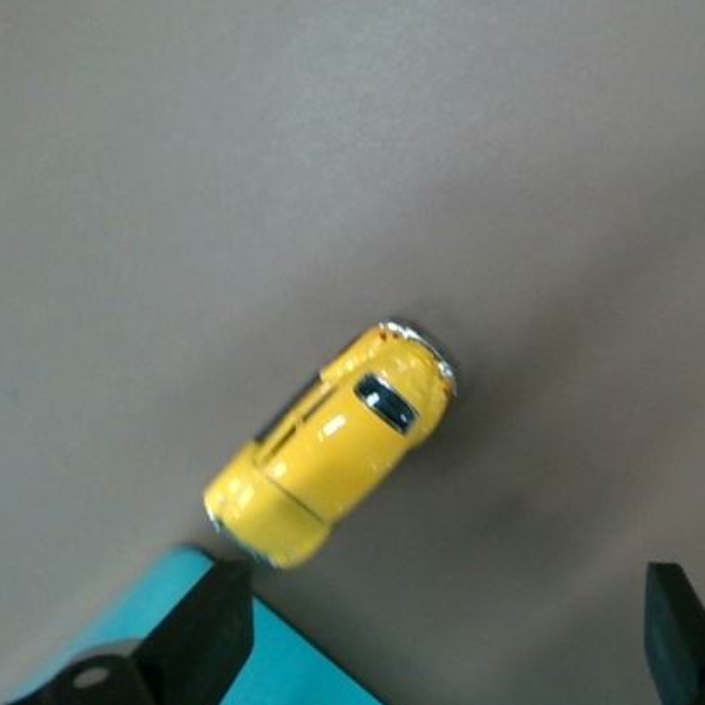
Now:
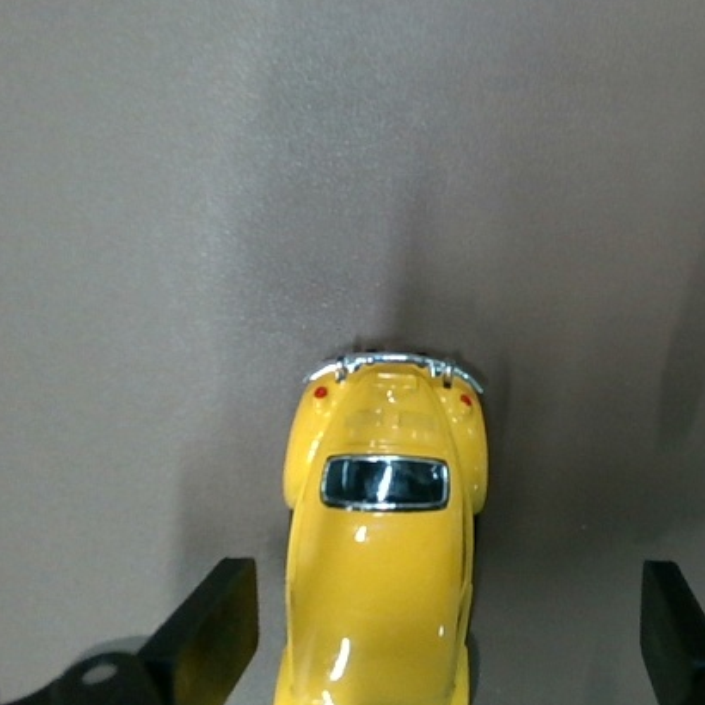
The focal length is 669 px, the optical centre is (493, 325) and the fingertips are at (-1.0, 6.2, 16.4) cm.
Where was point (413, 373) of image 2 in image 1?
[429, 359]
